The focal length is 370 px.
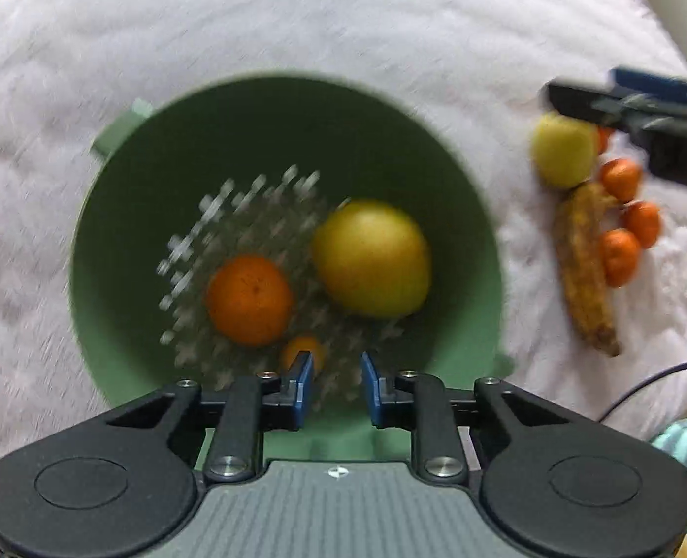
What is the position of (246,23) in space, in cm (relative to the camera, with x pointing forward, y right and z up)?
(24.4, -7.9, 21.2)

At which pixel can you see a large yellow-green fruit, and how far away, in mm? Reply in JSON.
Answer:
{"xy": [370, 259], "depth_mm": 181}

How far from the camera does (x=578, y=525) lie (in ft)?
0.12

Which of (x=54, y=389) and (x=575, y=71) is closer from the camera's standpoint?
(x=54, y=389)

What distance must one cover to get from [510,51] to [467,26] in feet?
0.17

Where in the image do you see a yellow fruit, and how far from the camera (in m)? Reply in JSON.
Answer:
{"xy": [565, 150], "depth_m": 0.241}

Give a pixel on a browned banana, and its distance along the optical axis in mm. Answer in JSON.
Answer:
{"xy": [584, 268], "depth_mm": 238}

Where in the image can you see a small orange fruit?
(305, 345)

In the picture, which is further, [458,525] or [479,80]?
[479,80]

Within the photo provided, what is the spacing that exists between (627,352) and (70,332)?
0.43 m

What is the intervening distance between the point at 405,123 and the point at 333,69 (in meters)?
0.12

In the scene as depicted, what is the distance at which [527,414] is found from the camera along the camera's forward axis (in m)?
0.08

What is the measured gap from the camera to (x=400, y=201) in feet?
0.67

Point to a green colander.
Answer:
[109, 219]

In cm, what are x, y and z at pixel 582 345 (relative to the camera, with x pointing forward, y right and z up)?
(24.6, 19.1, -5.4)

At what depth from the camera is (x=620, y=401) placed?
24.6 centimetres

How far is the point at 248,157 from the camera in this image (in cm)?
17.9

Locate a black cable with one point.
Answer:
(650,381)

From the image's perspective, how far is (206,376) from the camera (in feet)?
0.62

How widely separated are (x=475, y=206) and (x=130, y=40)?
30.0 cm

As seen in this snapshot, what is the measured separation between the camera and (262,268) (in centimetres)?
18.6

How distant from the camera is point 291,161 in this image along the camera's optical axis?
0.19 m

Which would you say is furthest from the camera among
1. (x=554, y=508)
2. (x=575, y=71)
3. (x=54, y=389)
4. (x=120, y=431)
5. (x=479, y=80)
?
(x=575, y=71)
